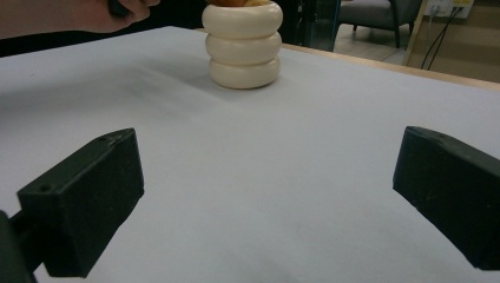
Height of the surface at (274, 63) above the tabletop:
1.1 in
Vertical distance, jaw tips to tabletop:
2.8 in
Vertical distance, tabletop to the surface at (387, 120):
0.0 in
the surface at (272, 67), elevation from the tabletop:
1.0 in
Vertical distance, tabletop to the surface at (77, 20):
3.6 in
